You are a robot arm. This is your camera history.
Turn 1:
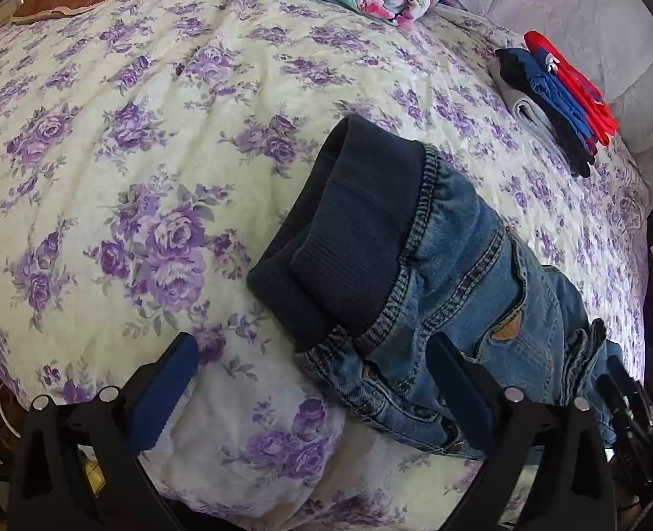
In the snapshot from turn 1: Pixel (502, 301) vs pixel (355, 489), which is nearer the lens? Of pixel (355, 489) and pixel (502, 301), the one nearer the lens is pixel (355, 489).
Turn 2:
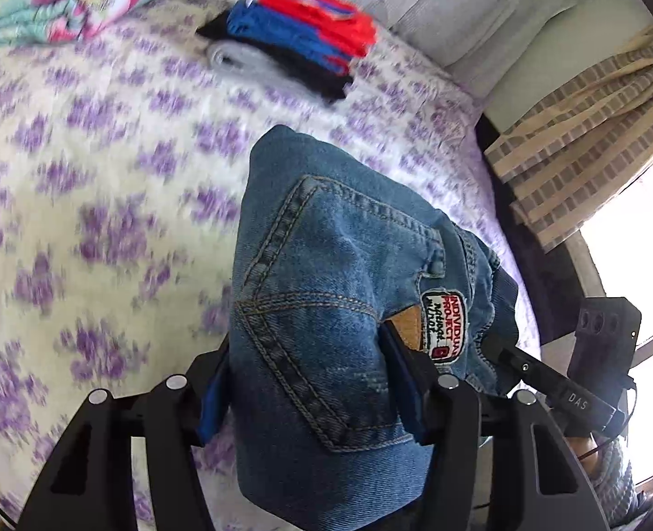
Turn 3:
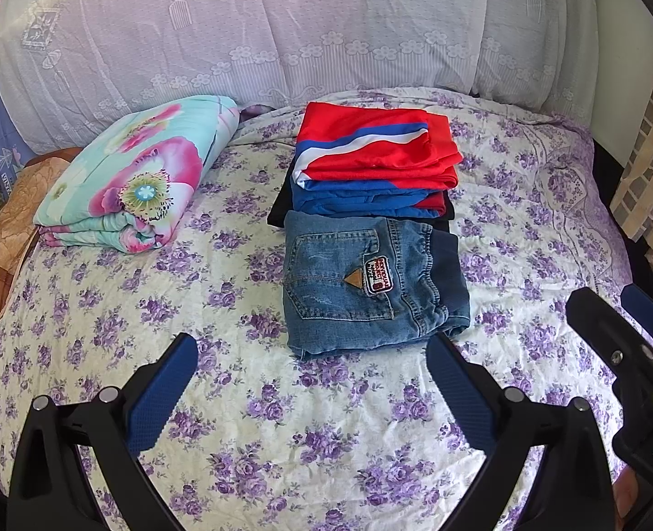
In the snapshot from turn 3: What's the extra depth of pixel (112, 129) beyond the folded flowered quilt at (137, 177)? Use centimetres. How much farther pixel (112, 129) is than the folded flowered quilt at (137, 177) from the camera: 14.2 centimetres.
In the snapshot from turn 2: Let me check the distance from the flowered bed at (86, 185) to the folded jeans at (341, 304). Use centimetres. In the real scene, the flowered bed at (86, 185) and the folded jeans at (341, 304) are separated by 23.1 centimetres, point to point.
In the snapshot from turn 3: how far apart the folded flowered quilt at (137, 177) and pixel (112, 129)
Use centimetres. Taking depth into account, the folded flowered quilt at (137, 177) and pixel (112, 129) are 35.5 centimetres apart.
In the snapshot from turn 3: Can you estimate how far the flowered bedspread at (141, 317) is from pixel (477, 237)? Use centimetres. Between pixel (477, 237) and the flowered bedspread at (141, 317), the distance is 54.7 centimetres.
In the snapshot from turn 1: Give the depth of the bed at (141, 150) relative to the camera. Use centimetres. The camera is separated from the bed at (141, 150) by 12.4 centimetres.
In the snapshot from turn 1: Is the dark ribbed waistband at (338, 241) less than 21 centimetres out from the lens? Yes
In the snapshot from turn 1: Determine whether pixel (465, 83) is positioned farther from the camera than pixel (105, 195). Yes
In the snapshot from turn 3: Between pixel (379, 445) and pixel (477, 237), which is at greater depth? Between pixel (379, 445) and pixel (477, 237), the greater distance from the camera belongs to pixel (477, 237).
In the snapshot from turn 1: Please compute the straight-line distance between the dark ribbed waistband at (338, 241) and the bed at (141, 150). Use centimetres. In the real scene, the dark ribbed waistband at (338, 241) and the bed at (141, 150) are separated by 12.3 centimetres, point to point.
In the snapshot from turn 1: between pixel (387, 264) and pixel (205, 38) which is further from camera Between pixel (387, 264) and pixel (205, 38), the object deeper in the scene is pixel (205, 38).
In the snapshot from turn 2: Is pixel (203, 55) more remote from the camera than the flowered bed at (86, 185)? Yes
